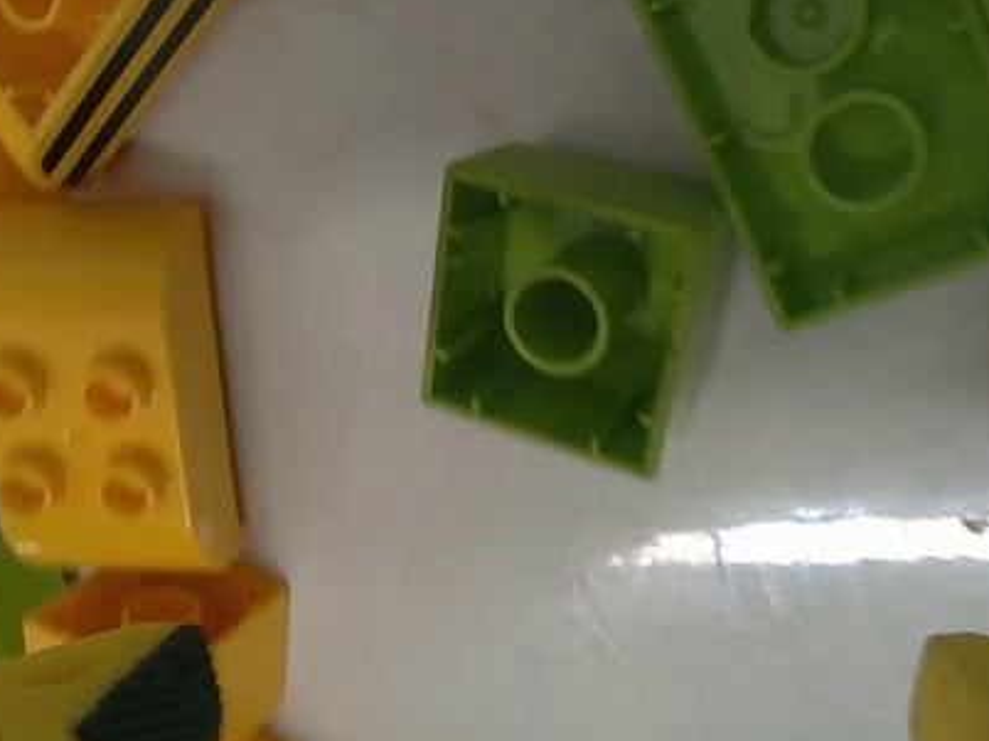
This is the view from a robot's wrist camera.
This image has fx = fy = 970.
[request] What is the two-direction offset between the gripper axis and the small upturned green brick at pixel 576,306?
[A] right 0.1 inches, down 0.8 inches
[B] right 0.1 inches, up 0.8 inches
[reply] B
